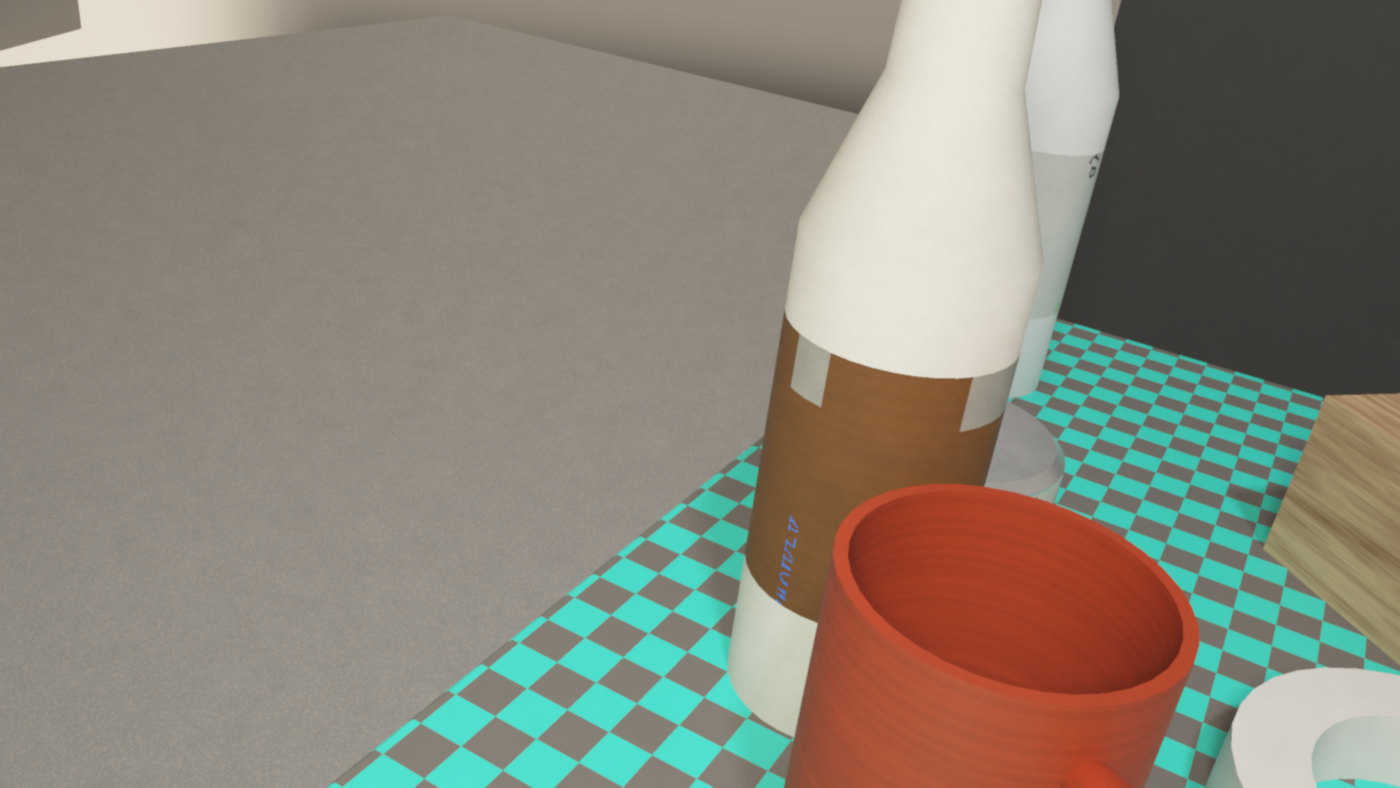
[request] Estimate how far the surface at (732, 605) lies from the surface at (1207, 605) in the physical scene. I need it in centimeters.
[reply] 17.0
[request] Does the surface at (1044, 650) lie farther from the camera than the surface at (1155, 553)? Answer yes or no.
[reply] No.
[request] Distance between the surface at (318, 434) and the surface at (729, 383) please
I need it in centimeters.
[reply] 90.1
